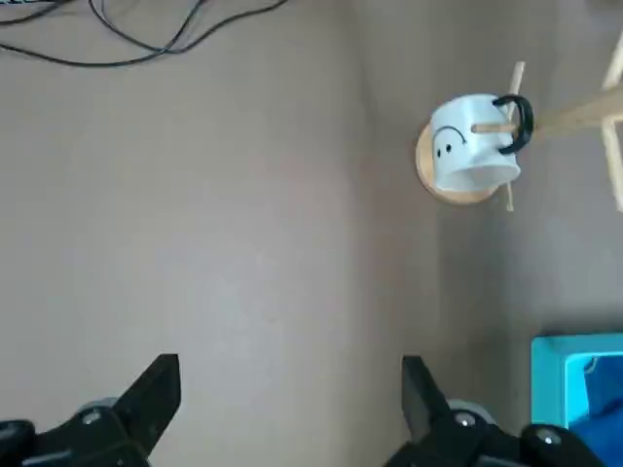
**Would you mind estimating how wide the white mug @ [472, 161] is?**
9.9 centimetres.

